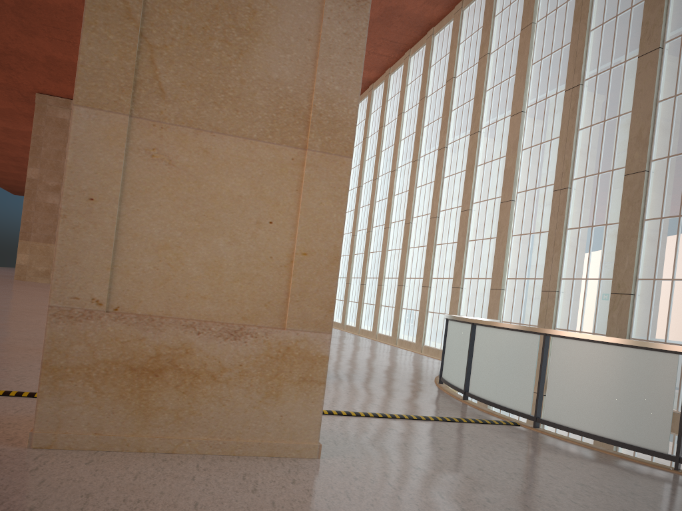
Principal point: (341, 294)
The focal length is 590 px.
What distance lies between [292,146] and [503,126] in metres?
19.8

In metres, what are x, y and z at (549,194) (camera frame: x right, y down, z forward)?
(7.41, -3.53, 20.92)

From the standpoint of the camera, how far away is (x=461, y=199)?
27326mm

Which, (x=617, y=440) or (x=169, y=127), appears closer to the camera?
(x=169, y=127)

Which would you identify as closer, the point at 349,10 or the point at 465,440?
the point at 349,10

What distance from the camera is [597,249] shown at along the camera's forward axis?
18.3 m

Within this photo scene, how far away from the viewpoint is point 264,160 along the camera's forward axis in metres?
6.61

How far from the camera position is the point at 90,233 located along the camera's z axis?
6092mm

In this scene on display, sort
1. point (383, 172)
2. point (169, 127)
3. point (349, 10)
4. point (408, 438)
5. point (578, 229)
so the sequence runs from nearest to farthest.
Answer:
point (169, 127), point (349, 10), point (408, 438), point (578, 229), point (383, 172)

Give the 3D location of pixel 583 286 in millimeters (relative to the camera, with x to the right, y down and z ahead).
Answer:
(7682, -243, 18701)

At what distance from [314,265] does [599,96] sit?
1615cm

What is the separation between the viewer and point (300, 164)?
22.1 feet

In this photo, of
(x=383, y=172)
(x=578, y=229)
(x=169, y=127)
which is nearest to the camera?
(x=169, y=127)

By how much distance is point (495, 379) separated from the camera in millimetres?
11478

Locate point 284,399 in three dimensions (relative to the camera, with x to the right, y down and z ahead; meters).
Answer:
(-0.65, 1.20, 6.73)

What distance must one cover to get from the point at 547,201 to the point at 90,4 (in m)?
18.0

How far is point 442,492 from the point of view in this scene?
611cm

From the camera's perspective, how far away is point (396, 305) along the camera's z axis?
108ft

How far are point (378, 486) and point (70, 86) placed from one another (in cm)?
5476

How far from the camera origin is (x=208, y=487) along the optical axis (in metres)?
5.44

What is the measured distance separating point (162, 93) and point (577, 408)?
25.5ft

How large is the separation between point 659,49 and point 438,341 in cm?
1514

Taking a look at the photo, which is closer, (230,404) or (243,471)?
(243,471)
